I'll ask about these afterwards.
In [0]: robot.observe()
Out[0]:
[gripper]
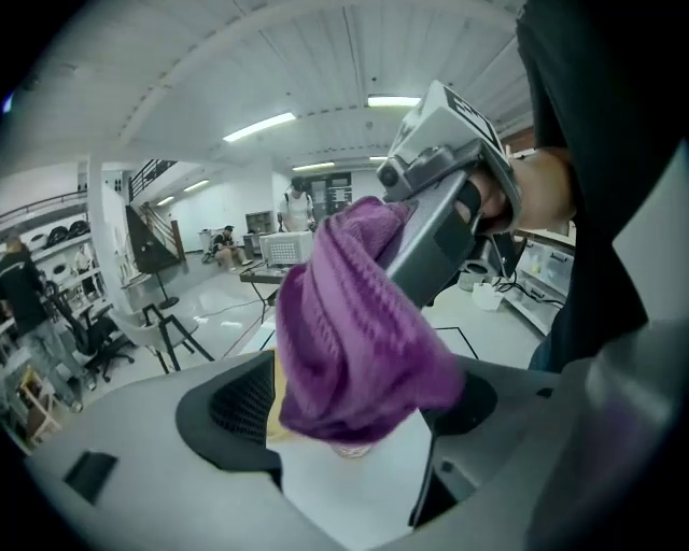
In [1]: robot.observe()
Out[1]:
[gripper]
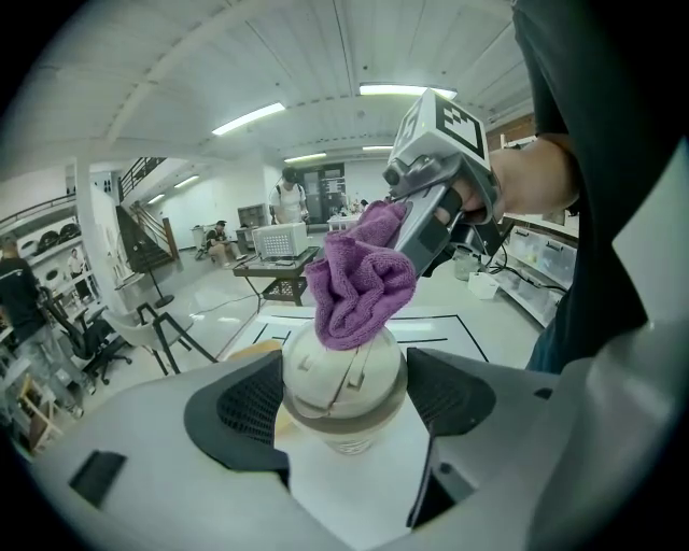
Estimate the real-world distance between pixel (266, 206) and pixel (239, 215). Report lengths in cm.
99 centimeters
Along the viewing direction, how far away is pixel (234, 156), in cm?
347 centimeters
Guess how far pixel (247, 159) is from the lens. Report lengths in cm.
356 centimeters
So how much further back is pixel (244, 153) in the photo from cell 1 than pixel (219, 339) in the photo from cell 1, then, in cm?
207 centimeters
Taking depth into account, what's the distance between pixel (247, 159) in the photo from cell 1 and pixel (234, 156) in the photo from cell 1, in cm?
46 centimeters
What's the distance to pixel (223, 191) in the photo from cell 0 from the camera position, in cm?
402 centimeters
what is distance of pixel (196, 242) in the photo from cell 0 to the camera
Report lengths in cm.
466 centimeters
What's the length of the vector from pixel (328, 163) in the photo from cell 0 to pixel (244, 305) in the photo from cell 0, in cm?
436 centimeters
